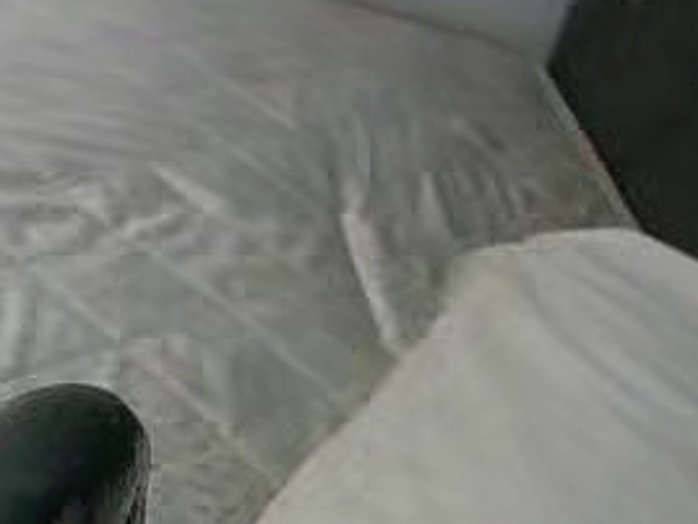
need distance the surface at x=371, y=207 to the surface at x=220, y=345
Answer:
Around 28.1 cm
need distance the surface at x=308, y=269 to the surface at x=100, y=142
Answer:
Around 21.2 cm
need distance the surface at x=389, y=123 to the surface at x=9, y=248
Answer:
Around 48.6 cm
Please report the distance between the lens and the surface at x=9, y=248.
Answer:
Around 74.1 cm
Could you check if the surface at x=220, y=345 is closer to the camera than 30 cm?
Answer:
No
